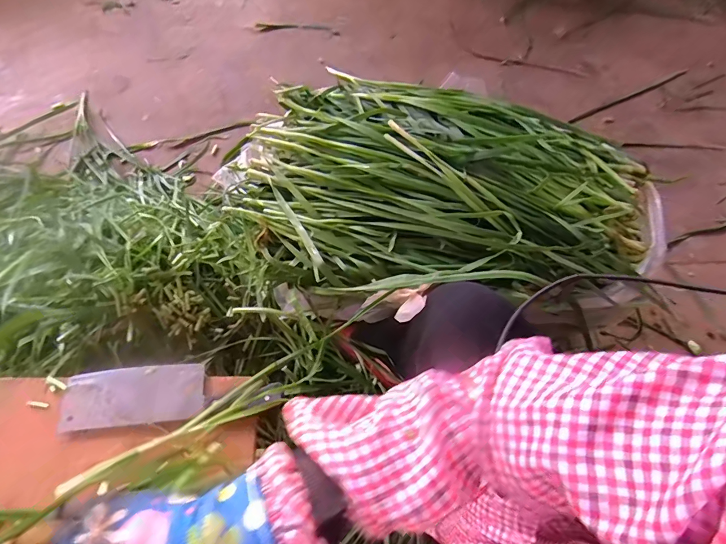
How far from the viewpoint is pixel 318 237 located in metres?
0.557

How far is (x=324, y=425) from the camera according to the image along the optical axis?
0.922ft

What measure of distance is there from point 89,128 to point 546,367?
1.240m

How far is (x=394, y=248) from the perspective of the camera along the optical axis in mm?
551

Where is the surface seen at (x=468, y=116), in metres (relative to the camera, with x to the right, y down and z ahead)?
(0.161, -0.239, 0.614)

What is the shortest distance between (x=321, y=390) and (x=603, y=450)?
22.19 inches

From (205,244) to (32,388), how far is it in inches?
13.58

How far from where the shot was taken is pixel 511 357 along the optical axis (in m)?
0.294

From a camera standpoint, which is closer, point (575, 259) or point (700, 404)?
point (700, 404)

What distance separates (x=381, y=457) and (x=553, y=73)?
1.538 metres

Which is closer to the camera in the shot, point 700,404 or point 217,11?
point 700,404

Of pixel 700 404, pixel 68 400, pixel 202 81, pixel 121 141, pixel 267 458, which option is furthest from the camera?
pixel 202 81

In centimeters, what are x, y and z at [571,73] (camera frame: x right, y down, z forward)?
(71.8, -68.5, 138.3)

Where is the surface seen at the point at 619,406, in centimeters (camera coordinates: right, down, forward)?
(14.1, 7.4, 22.1)

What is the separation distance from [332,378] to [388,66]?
1027 millimetres

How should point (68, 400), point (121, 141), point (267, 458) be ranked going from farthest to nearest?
point (121, 141), point (68, 400), point (267, 458)

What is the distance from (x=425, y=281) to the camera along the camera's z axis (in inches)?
17.95

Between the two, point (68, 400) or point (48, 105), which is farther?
point (48, 105)

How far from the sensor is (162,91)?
1152 mm

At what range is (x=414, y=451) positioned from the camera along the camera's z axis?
0.271 metres

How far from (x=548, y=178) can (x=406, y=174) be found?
7.74 inches

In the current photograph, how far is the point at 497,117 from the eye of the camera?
61.6 cm

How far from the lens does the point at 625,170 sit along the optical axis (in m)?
0.572
